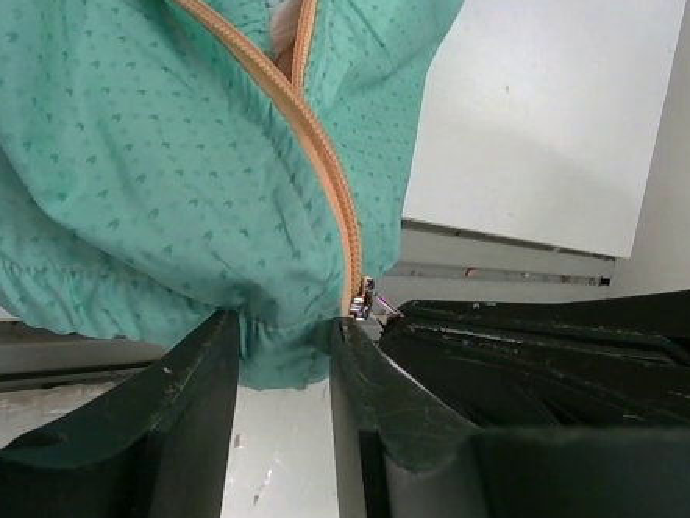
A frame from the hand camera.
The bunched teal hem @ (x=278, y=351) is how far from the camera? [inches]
Depth: 5.8 inches.

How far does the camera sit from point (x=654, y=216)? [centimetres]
That's 73.8 centimetres.

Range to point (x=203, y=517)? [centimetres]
Somewhere near 10.9 centimetres.

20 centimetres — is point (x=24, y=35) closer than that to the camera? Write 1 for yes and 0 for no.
1

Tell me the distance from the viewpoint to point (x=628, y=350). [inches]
5.9 inches.

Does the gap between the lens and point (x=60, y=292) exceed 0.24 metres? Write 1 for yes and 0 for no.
0

